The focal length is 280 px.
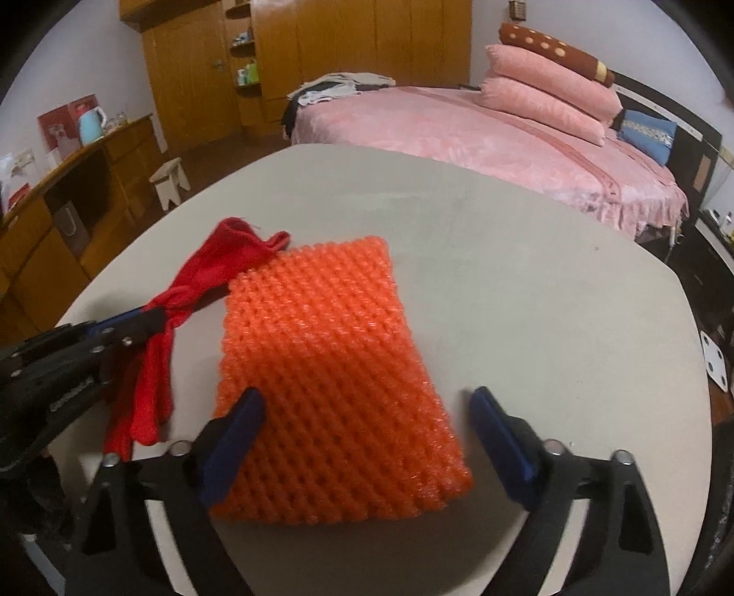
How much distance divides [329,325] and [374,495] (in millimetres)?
78

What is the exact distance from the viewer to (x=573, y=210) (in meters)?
0.232

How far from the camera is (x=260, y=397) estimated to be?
0.102 meters

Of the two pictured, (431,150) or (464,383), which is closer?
(464,383)

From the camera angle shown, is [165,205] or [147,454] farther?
[165,205]

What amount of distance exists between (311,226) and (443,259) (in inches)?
4.10

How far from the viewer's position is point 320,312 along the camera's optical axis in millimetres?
137

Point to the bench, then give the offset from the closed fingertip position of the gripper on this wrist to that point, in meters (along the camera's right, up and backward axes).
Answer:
(528,284), offset (0.105, 0.055, -0.034)

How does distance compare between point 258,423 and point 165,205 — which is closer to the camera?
point 258,423

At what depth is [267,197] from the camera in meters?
0.252

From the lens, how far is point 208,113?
2.232 m

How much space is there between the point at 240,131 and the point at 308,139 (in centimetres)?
248.1

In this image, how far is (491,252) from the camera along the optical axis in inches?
7.25

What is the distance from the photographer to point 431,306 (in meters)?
0.155

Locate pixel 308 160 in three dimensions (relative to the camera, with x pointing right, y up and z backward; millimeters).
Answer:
(-75, 194, -315)

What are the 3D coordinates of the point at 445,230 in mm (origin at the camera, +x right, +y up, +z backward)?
(59, 62, -201)

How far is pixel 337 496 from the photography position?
0.276 feet

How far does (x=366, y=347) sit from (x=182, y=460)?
87 mm

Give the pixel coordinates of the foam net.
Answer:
(330, 367)
